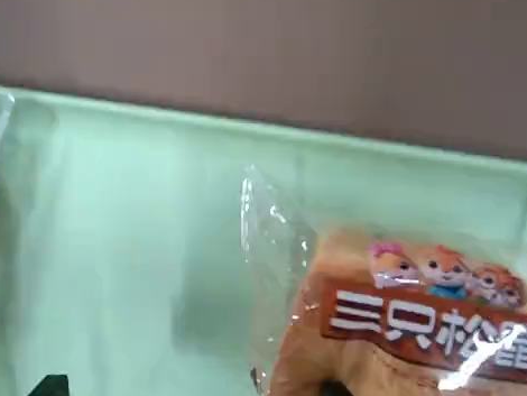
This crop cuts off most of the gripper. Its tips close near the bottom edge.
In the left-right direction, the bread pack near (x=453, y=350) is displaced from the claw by 7.8 cm to the right.
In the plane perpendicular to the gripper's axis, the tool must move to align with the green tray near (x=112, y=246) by 3.9 cm to the left and 4.5 cm up.
